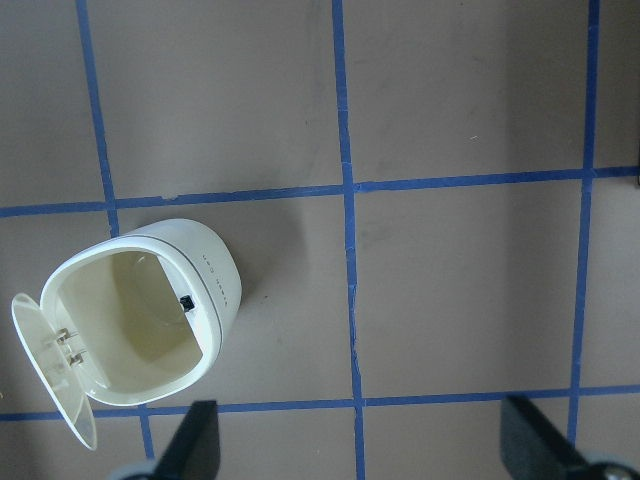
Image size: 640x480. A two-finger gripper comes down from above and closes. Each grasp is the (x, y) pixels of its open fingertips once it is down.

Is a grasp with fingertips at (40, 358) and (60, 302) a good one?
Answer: No

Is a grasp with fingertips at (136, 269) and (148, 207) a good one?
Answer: Yes

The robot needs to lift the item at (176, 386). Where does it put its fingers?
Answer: [[175, 301], [236, 311]]

